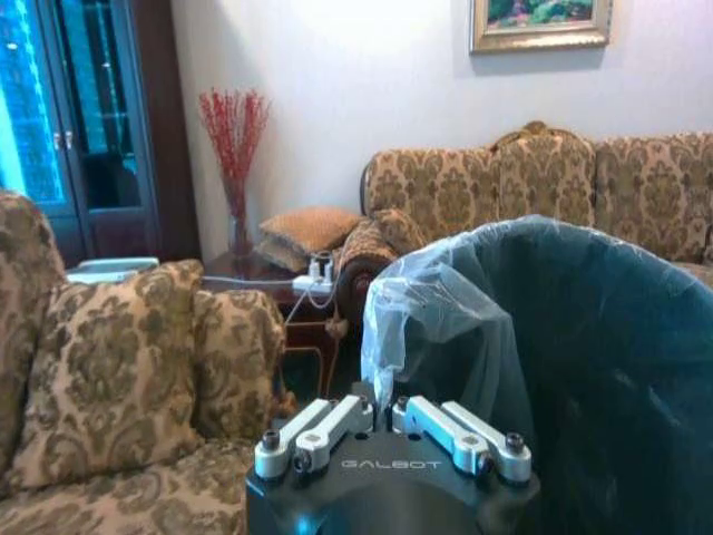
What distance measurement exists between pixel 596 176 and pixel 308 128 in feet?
5.448

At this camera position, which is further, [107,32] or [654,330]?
[107,32]

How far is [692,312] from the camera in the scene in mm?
202

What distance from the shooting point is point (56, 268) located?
1064mm

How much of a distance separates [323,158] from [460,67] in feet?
3.013

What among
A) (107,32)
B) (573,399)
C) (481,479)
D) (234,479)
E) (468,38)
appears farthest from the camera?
(468,38)

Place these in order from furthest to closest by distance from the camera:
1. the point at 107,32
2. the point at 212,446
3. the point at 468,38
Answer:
the point at 468,38
the point at 107,32
the point at 212,446

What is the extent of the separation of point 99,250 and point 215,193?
0.682 metres

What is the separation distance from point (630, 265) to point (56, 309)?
124.8 centimetres

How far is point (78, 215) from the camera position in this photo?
1.976 m

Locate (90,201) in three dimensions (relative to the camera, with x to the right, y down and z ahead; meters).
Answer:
(-1.513, -0.283, 1.989)

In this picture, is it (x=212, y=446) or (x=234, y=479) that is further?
(x=212, y=446)

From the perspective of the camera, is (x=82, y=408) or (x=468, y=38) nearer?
(x=82, y=408)

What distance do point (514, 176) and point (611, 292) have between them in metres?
1.918

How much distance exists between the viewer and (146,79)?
1877mm

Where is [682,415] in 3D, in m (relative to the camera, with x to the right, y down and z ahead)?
(0.184, 0.063, 0.206)

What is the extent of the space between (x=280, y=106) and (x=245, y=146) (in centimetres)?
28.5

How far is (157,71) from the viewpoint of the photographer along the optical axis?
77.75 inches

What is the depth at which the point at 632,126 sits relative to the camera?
2.153m

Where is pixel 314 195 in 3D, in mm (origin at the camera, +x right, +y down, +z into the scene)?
(-304, -352, 2299)

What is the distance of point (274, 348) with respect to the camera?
1.012 metres

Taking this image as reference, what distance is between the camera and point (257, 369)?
98.0 cm

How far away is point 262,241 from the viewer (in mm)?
2043
